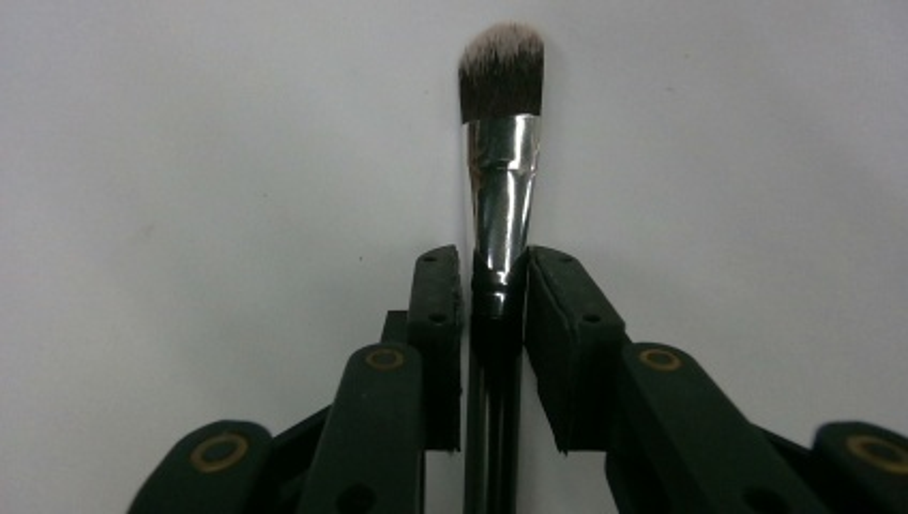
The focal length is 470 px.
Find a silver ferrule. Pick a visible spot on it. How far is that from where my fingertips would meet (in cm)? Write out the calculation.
Where the fingertips would meet: at (490, 283), depth ≈ 11.2 cm
Silver ferrule: at (500, 138), depth ≈ 8.8 cm
Forward = object depth − fingertip depth = 8.8 − 11.2 = -2.4 cm
Right of the fingertips ≈ 0.0 cm
Down from the fingertips ≈ -2.9 cm
Straight-line distance = √(forward² + right² + down²) = √((-2.4)² + 0.0² + (-2.9)²) = 3.8 cm
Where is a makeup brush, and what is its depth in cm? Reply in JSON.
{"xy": [500, 73], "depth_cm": 8.6}
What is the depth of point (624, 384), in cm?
6.3
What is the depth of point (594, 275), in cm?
11.2
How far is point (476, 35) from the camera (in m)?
0.115
